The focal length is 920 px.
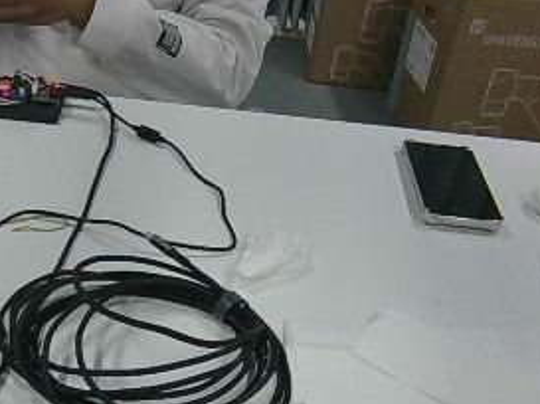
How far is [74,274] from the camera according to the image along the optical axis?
75.1 centimetres

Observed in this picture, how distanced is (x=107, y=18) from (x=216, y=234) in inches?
18.00

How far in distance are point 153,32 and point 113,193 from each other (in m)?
0.39

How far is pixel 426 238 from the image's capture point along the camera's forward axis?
0.91 meters

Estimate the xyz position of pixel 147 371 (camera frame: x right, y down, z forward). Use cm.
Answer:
(-8.8, 12.2, 65.5)

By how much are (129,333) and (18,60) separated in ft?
2.08

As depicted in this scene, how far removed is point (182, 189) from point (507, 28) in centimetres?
174.5

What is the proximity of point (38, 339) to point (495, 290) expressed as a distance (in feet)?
1.36

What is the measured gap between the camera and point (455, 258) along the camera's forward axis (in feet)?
2.93

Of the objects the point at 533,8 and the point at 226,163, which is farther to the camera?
the point at 533,8

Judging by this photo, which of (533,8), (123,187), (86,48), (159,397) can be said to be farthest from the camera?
(533,8)

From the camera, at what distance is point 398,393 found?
71.5 cm

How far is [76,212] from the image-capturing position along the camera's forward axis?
2.828ft

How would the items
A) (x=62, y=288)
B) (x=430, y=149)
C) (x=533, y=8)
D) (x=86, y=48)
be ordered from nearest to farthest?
(x=62, y=288) → (x=430, y=149) → (x=86, y=48) → (x=533, y=8)

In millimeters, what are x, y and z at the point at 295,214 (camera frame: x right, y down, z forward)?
(25, 13, 918)

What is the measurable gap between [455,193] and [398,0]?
1989 millimetres

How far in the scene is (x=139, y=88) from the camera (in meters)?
1.28

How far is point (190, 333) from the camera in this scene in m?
0.73

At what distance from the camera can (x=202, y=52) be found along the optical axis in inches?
50.43

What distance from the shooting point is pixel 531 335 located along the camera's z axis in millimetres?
804

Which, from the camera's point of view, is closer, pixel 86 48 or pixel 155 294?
pixel 155 294

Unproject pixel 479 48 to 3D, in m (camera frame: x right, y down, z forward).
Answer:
(0.532, -0.388, 2.498)

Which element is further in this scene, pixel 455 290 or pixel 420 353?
pixel 455 290
